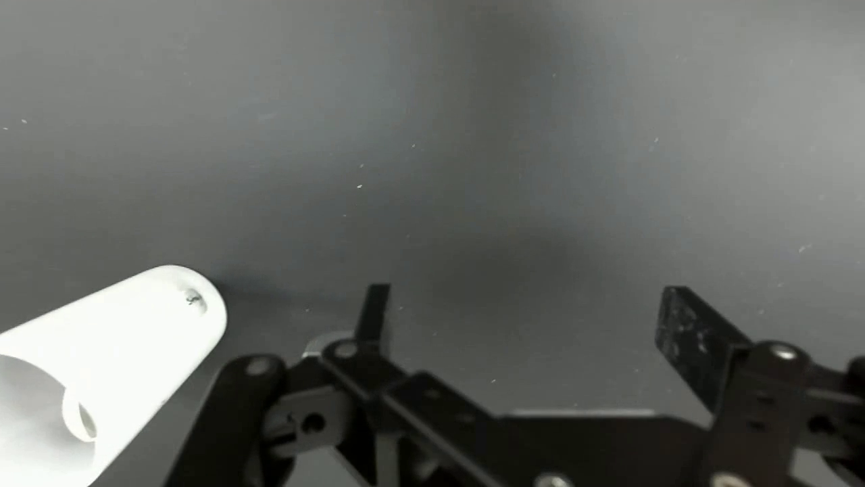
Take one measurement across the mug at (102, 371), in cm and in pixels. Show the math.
Physical span ≈ 8.1 cm
Edge pixels: (72, 302), (132, 439)
Apparent span = √((132 − 72)² + (439 − 302)²) = 150 px
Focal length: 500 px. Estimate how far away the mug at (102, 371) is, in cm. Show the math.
Depth = focal length × physical span ÷ apparent span = 500 × 8.1 ÷ 150 = 27.0 cm
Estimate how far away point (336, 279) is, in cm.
33.3
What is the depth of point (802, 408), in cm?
9.0
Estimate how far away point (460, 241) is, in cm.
31.4
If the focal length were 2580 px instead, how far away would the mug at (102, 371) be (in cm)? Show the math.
Depth = focal length × physical span ÷ apparent span = 2580 × 8.1 ÷ 150 = 139.3 cm
